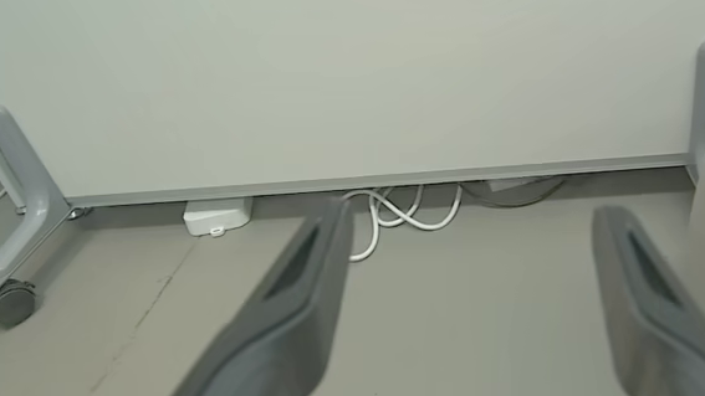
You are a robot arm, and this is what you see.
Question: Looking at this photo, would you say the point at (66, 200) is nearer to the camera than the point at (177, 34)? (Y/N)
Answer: N

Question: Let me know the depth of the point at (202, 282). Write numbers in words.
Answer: Thirty-five inches

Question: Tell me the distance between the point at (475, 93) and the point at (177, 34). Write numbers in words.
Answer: Fourteen inches

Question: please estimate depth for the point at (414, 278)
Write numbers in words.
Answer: Thirty-one inches

